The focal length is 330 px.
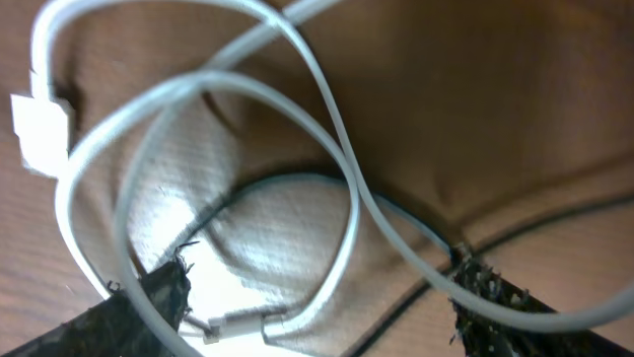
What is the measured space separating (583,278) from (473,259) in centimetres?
5.0

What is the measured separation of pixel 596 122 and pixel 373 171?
86 mm

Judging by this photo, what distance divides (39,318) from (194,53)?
12.3 cm

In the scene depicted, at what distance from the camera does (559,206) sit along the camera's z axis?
130 mm

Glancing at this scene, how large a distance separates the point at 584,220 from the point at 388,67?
10.2 centimetres

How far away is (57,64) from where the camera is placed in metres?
0.110

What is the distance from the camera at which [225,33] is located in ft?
0.362

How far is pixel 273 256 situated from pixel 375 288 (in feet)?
0.144

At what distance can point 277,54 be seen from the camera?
0.369 feet

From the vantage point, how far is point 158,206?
0.401 feet

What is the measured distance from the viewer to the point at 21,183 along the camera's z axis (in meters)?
0.118

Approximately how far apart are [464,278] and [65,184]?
0.157m

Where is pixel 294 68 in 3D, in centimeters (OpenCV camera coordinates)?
(-0.8, -3.8, 11.4)

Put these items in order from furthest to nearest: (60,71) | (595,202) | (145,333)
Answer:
(595,202), (60,71), (145,333)

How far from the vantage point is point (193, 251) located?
127mm

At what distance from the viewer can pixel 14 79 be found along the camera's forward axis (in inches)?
4.34

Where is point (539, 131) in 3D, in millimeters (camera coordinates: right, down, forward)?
(83, -18, 123)

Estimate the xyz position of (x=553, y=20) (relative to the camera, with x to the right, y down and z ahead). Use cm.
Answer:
(8.3, -5.5, 11.4)

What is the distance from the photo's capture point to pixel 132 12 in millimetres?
107

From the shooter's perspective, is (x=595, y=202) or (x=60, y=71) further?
(x=595, y=202)

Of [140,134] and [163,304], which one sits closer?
[163,304]

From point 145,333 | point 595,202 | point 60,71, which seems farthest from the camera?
point 595,202

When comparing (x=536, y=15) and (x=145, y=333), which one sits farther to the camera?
(x=536, y=15)
